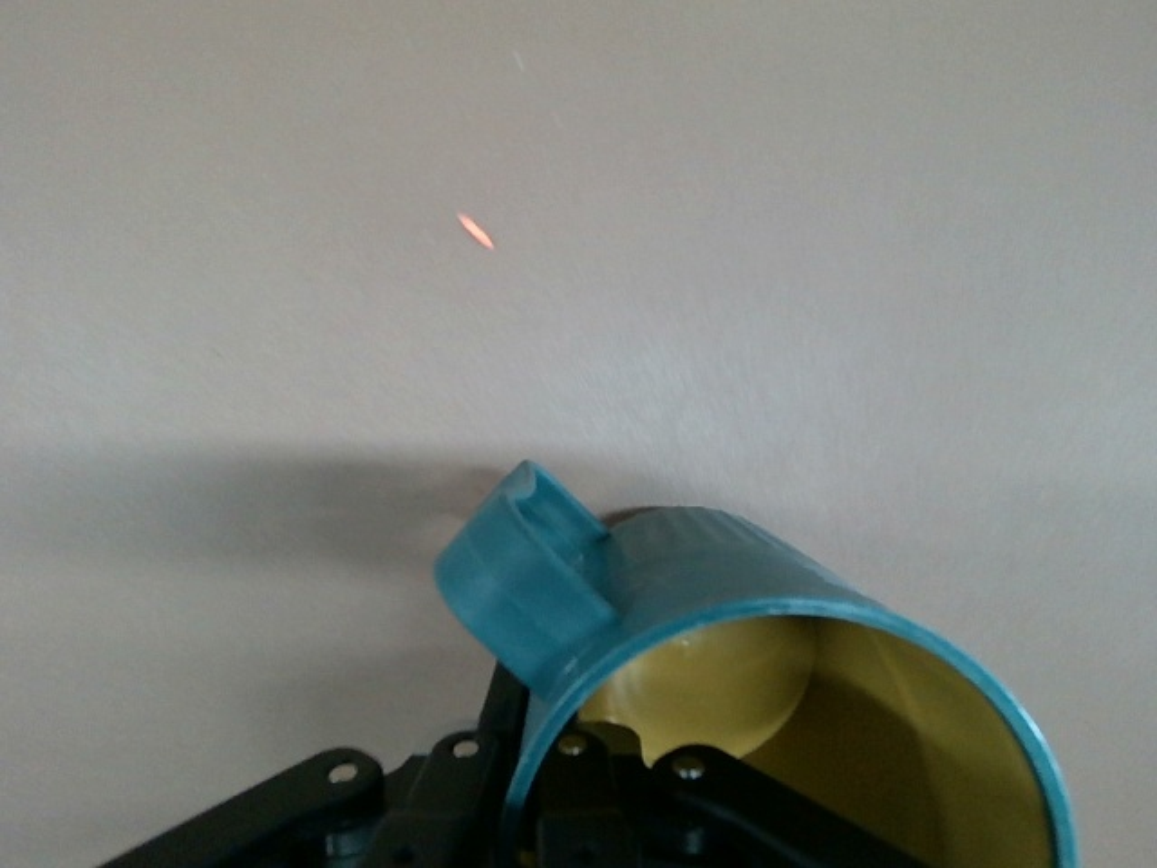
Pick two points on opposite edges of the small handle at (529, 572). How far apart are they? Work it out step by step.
Real size ≈ 3.0 cm
Edge pixels: (471, 519), (594, 632)
Apparent size = sqrt((594 - 471)^2 + (632 - 519)^2) = 167 px
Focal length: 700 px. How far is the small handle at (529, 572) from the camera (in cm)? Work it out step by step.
Depth = focal length * real size / apparent size = 700 * 3.0 / 167 = 12.6 cm
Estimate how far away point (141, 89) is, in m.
0.20
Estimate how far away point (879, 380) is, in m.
0.20
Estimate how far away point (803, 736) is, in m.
0.18
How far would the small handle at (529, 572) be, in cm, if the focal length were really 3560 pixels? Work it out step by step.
Depth = focal length * real size / apparent size = 3560 * 3.0 / 167 = 64.0 cm
